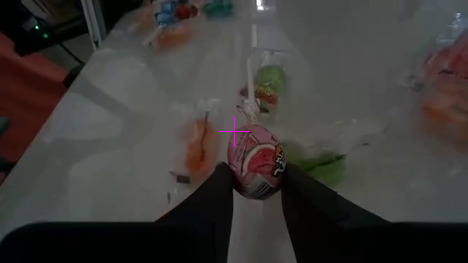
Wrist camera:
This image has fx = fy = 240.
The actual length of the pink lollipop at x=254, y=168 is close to three centimetres.
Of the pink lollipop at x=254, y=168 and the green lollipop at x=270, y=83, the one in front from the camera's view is the pink lollipop.
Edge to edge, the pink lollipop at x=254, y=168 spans two centimetres.
